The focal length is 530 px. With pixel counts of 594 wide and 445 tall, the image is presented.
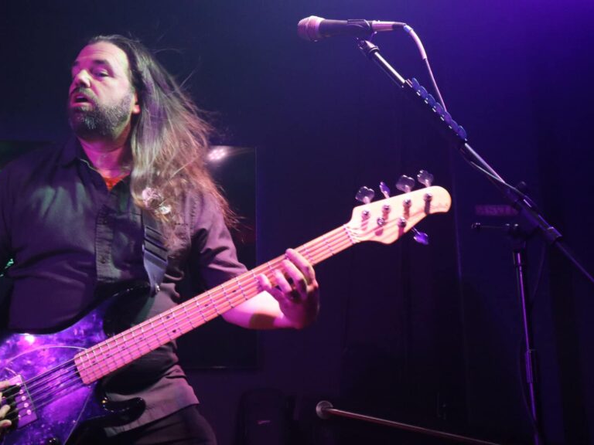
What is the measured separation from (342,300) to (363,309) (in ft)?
0.62

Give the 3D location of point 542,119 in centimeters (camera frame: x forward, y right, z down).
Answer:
(344, 153, -65)

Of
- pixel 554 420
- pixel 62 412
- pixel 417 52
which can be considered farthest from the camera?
pixel 417 52

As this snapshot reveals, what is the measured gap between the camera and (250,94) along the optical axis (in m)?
3.76

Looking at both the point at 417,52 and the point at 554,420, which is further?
the point at 417,52

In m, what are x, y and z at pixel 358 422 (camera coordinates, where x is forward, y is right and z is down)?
(2.49, 0.28, 0.93)

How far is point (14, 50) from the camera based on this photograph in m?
3.50

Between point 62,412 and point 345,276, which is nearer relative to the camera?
point 62,412

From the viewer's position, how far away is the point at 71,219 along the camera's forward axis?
1.83 meters

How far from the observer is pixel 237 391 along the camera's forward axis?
338cm

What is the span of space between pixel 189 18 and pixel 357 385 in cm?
273

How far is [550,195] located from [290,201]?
1.61 metres

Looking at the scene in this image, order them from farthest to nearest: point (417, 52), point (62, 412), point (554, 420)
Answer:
point (417, 52), point (554, 420), point (62, 412)

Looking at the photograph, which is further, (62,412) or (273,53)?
(273,53)

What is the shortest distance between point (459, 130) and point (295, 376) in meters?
2.04

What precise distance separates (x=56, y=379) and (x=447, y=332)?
2.32 metres

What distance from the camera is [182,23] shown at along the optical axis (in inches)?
146

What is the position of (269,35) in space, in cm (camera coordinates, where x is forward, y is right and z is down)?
(387, -20, -137)

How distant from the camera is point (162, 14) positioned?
12.1 ft

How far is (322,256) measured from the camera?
1941mm

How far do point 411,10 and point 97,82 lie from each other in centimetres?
256

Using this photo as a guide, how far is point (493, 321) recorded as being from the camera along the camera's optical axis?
3.23 m

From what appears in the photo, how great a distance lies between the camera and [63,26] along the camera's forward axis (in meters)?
3.57
